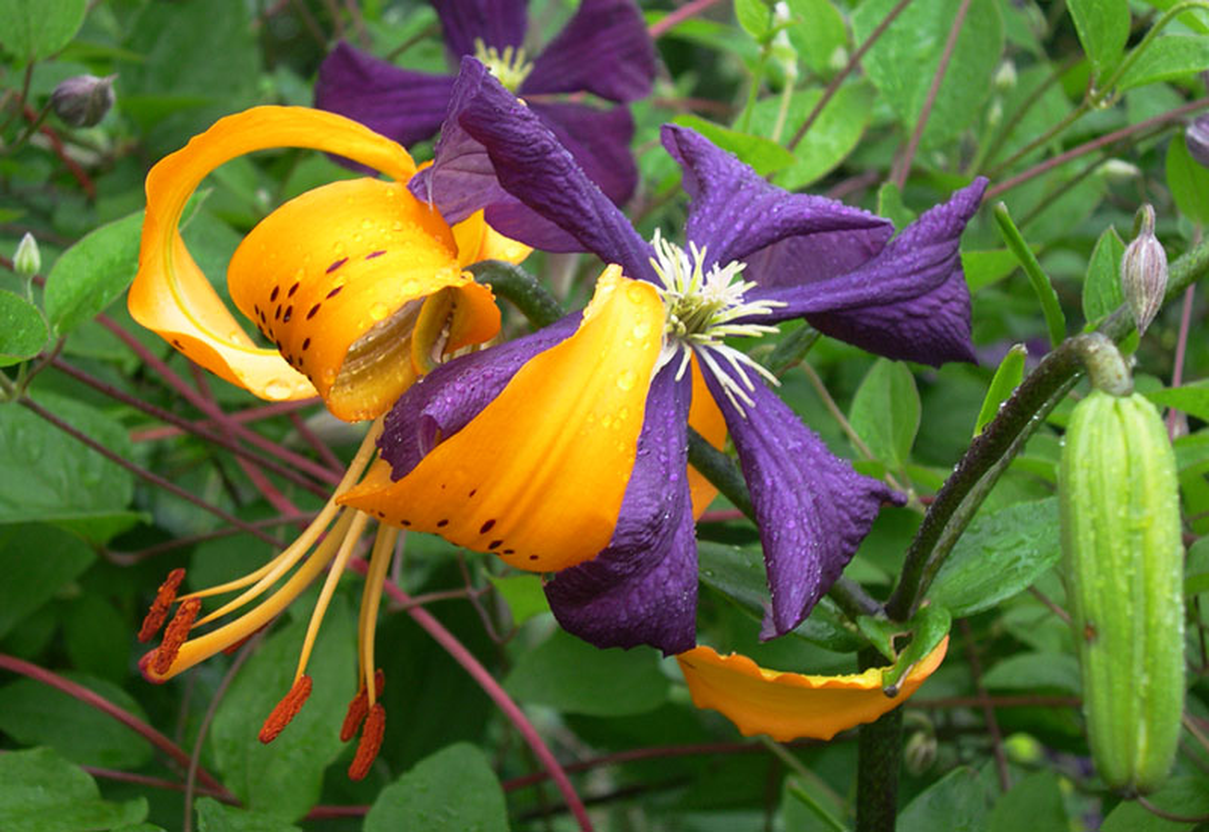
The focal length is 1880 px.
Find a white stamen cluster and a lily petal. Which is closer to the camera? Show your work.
White stamen cluster: pixel (709, 317), depth ≈ 25.0 cm
Lily petal: pixel (546, 452), depth ≈ 21.3 cm
Compare the depths: 21.3 < 25.0
Answer: lily petal
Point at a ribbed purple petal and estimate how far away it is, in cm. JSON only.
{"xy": [643, 544], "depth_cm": 22.3}
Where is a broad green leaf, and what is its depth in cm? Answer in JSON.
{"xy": [304, 736], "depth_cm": 31.1}
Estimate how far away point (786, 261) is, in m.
0.272
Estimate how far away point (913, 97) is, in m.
0.377
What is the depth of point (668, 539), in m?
0.228
